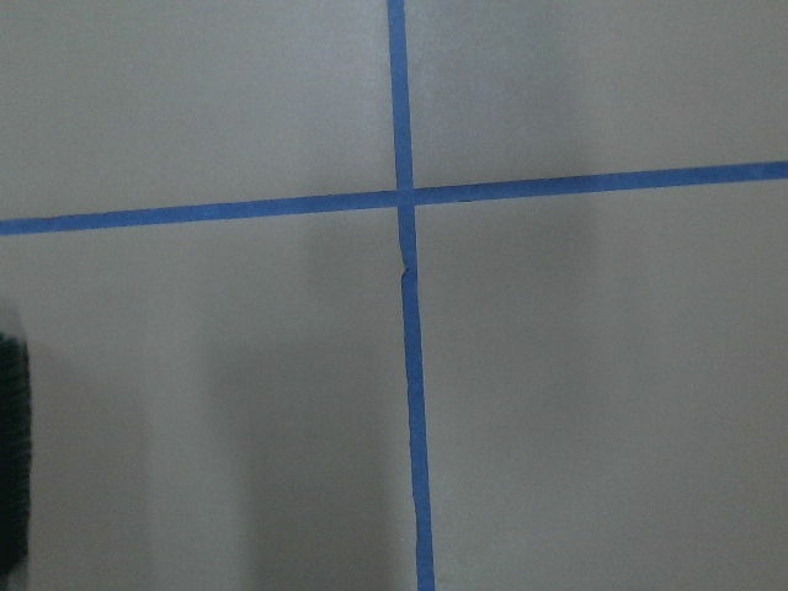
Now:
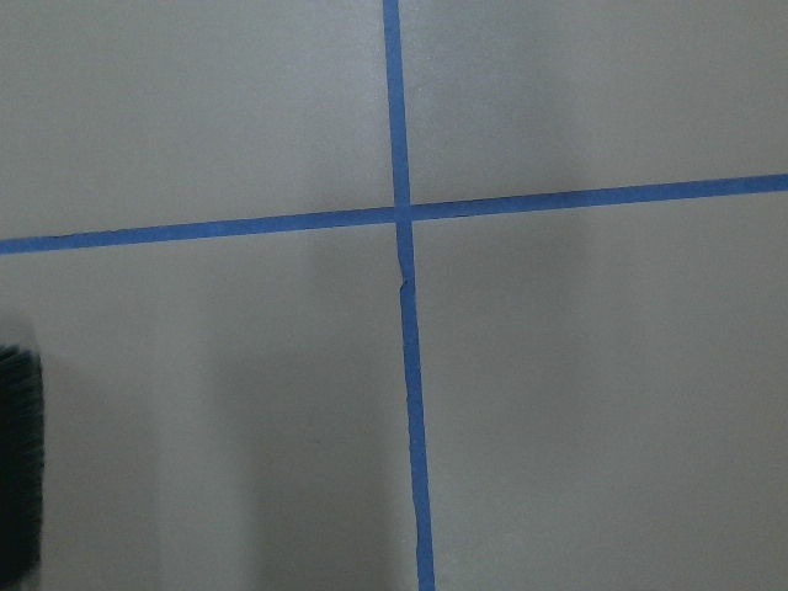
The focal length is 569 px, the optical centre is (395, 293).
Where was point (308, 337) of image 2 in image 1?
[305, 327]
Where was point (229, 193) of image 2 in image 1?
[223, 175]
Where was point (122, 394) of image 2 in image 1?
[112, 384]
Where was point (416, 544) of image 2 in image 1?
[416, 543]
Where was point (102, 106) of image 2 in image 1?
[91, 82]
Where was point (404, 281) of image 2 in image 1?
[405, 269]
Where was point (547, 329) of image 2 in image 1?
[555, 320]
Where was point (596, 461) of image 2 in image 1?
[605, 458]
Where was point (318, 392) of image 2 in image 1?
[315, 383]
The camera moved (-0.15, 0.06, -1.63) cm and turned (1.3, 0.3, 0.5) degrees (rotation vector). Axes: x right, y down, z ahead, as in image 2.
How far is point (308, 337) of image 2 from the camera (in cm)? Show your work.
Same point in image 1: (305, 327)
Lens distortion: small
Without the rotation = (305, 327) rotated by (-1.3, -0.3, -0.5) degrees = (302, 341)
Parallax in x = 302 - 308 = -6 px, too small to triangulate
Depth by eye ~ 35.8 cm
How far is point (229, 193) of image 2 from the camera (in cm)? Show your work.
Same point in image 1: (223, 175)
Lens distortion: small
Without the rotation = (223, 175) rotated by (-1.3, -0.3, -0.5) degrees = (220, 190)
Parallax in x = 220 - 229 = -9 px, too small to triangulate
Depth by eye ~ 36.7 cm
